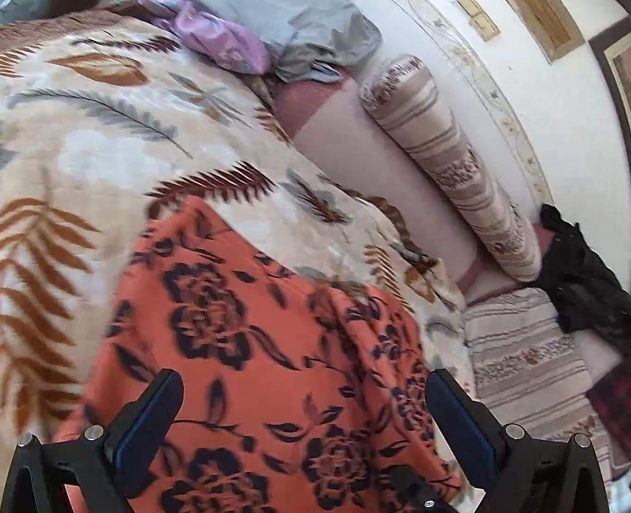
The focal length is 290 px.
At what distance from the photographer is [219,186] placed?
1.035ft

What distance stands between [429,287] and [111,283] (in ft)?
2.353

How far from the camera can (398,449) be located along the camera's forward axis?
0.181m

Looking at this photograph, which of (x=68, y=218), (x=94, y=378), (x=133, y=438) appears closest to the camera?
(x=133, y=438)

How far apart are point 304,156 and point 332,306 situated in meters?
0.429

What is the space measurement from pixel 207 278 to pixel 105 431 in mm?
145

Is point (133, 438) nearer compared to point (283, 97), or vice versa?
point (133, 438)

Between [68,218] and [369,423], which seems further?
[369,423]

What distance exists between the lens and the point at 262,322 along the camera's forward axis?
0.214 metres

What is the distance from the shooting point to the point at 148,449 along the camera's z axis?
64 mm

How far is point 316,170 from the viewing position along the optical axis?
585mm

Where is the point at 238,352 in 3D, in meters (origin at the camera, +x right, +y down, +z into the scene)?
(-0.052, 0.065, 0.181)

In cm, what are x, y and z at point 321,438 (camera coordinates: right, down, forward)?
(0.6, 13.7, 18.5)

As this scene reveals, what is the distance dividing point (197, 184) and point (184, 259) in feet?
0.428

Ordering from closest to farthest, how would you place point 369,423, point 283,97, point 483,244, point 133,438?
point 133,438
point 369,423
point 283,97
point 483,244

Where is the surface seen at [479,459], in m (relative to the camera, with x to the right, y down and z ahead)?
(0.050, 0.058, 0.058)

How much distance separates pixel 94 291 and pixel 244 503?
163 mm

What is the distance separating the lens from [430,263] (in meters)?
0.683

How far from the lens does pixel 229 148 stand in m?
0.362

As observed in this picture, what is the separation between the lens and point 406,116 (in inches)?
20.91

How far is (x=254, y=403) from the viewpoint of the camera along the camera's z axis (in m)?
0.166

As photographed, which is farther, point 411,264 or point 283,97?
point 411,264

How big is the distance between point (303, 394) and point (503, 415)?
0.662 metres
